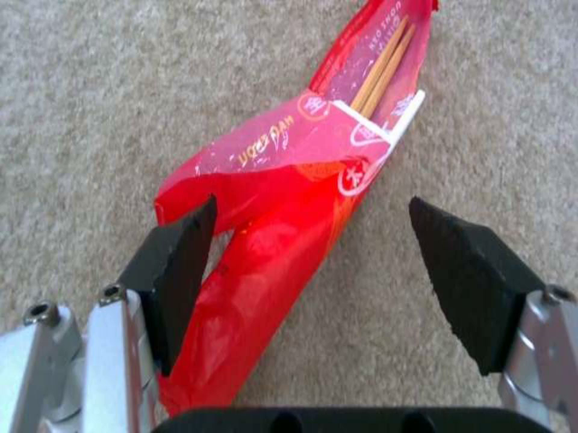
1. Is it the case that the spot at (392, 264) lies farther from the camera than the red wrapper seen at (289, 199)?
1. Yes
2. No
1
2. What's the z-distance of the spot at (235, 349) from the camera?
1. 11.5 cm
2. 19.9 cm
1
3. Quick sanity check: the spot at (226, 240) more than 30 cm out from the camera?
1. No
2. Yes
1
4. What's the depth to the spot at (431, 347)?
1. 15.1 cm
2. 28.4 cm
1
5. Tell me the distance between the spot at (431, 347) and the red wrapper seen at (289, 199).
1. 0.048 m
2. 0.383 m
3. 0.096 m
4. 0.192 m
3
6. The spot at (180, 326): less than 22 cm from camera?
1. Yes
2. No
1
